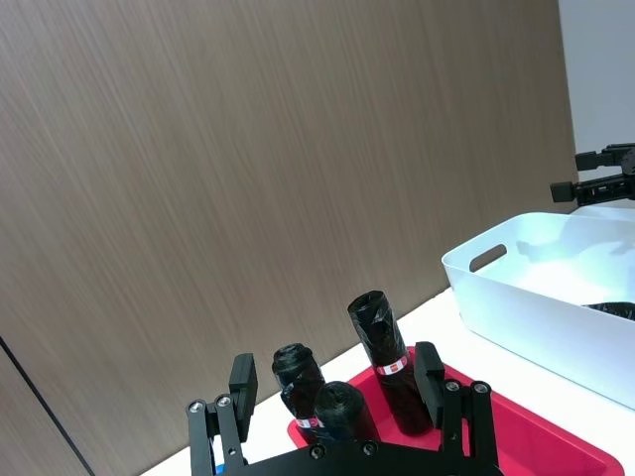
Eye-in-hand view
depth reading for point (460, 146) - 68 cm.
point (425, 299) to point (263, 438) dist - 35 cm.
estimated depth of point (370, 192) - 61 cm.
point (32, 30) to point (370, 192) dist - 46 cm.
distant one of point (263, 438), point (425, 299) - Point (425, 299).
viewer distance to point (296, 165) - 55 cm.
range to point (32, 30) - 41 cm.
